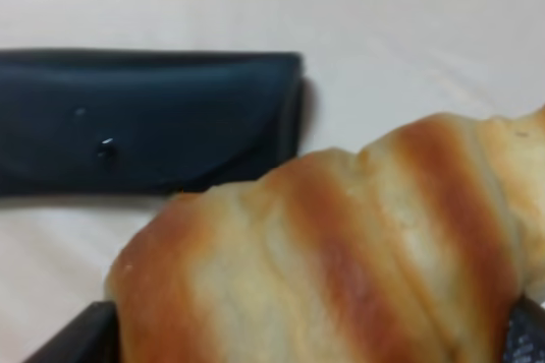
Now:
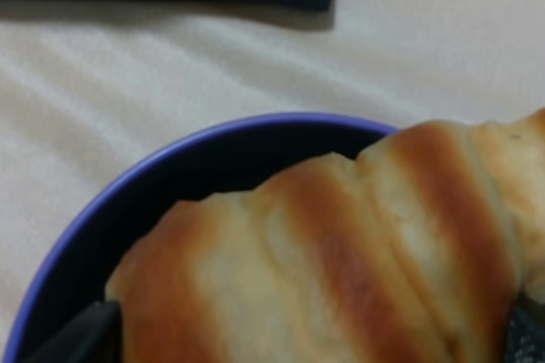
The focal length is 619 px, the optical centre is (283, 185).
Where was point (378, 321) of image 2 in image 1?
moved
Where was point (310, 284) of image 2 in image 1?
moved
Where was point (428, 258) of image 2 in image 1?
moved
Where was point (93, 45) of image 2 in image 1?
[127, 231]
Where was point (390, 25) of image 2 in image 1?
hidden
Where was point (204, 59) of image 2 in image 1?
hidden
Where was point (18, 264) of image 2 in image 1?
out of view
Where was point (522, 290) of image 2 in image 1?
on the gripper
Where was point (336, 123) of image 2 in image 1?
hidden
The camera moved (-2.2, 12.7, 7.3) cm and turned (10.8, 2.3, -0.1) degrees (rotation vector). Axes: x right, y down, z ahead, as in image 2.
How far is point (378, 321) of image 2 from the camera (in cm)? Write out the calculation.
In image 1: it moved, so can't triangulate
Depth by eye ≈ 8.9 cm
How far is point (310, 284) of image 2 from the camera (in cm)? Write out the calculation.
In image 1: it moved, so can't triangulate
Depth by eye ≈ 9.2 cm
